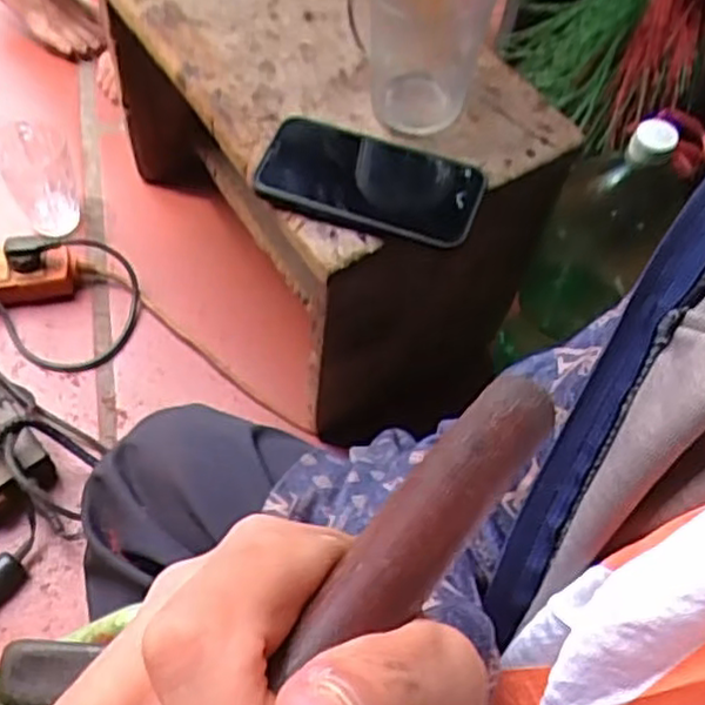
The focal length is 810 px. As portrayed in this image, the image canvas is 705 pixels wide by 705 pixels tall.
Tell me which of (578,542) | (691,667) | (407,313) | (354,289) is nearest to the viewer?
(691,667)

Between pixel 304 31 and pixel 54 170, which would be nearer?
pixel 304 31

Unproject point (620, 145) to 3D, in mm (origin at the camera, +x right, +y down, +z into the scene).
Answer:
(256, -196, 832)

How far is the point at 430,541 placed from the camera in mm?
166

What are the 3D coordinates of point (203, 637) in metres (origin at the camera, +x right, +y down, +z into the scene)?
(-0.024, 0.045, 0.124)

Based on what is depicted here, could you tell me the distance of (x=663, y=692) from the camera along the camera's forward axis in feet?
0.75

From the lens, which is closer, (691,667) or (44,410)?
(691,667)

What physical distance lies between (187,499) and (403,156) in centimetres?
31.1

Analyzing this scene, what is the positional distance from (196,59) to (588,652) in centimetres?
55.8

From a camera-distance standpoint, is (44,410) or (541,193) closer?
(541,193)

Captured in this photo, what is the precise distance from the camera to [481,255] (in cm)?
69.6

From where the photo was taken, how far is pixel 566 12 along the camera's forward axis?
0.81 meters

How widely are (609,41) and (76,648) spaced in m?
0.70

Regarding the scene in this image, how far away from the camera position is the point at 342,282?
59.9cm

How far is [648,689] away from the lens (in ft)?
0.76

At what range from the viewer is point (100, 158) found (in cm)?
93.5

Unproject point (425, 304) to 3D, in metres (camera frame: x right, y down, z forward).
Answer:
(0.062, -0.039, 0.713)

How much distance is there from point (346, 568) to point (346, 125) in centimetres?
53.9

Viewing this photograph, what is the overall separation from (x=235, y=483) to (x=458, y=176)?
29.7cm

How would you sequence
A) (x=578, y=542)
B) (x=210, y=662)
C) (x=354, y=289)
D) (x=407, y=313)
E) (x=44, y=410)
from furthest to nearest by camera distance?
(x=44, y=410) > (x=407, y=313) > (x=354, y=289) > (x=578, y=542) > (x=210, y=662)

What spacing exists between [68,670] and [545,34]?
70.3 centimetres

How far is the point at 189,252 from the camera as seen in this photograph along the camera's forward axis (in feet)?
2.90

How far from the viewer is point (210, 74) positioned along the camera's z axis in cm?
64.7
